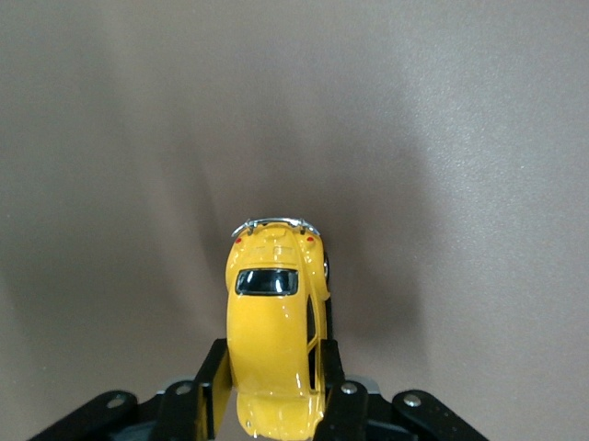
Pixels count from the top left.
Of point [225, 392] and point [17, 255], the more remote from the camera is point [17, 255].
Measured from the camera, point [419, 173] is 0.15 metres away.
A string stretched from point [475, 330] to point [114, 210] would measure 0.19 metres.
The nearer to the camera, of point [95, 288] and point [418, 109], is point [418, 109].
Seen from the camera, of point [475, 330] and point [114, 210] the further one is point [114, 210].
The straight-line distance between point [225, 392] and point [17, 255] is 0.15 metres.
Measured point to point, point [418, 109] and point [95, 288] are 0.19 metres apart.
